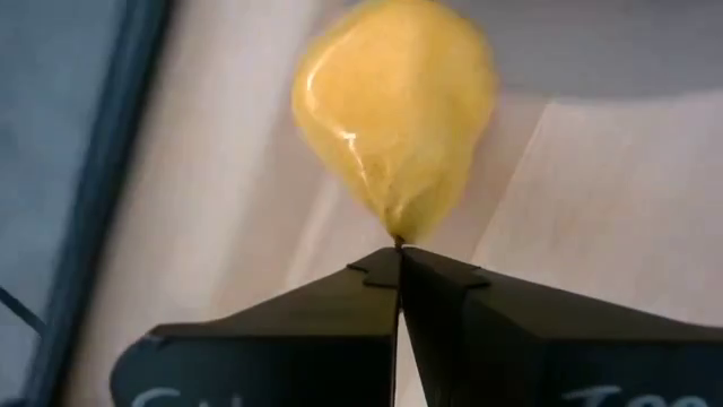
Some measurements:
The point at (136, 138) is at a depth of 27.8 centimeters.
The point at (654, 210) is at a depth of 16.8 centimeters.
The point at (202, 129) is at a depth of 25.7 centimeters.
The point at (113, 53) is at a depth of 26.8 centimeters.
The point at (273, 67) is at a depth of 24.0 centimeters.
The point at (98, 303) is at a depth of 28.3 centimeters.
